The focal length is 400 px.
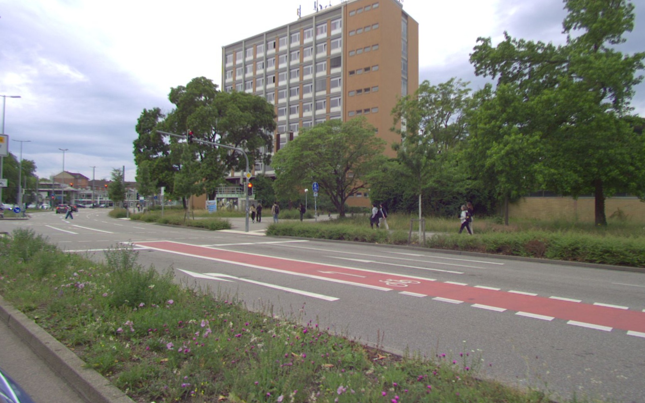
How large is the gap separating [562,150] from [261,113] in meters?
45.1

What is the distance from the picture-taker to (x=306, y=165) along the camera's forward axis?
2872cm

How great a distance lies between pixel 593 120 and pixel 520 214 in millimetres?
14703

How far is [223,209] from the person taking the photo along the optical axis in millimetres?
51172

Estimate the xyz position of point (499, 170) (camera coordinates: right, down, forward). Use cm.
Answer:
(875, -152, 1983)

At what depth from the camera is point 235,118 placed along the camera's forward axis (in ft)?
182

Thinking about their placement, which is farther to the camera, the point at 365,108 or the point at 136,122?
the point at 365,108

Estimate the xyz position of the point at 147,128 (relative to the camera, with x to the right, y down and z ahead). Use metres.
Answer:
(-25.93, -10.59, 59.66)

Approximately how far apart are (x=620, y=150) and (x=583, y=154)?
2.24m

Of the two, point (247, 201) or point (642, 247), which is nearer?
point (642, 247)

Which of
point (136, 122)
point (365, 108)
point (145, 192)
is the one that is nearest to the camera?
point (145, 192)

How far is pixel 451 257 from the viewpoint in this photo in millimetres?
13741

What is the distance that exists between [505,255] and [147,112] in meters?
59.3

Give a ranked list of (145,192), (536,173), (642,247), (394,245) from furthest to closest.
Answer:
(145,192)
(536,173)
(394,245)
(642,247)

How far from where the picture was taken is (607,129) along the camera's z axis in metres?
20.1

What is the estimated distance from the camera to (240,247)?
1634 cm

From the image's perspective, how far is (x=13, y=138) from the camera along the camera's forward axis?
59.8 ft

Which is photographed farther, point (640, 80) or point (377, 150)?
point (377, 150)

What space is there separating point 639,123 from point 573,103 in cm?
545

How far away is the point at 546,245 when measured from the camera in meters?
13.6

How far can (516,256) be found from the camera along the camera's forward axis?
1376 cm

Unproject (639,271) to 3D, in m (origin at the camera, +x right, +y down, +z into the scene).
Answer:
(8.85, 1.90, 11.23)

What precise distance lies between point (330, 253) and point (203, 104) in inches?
2264
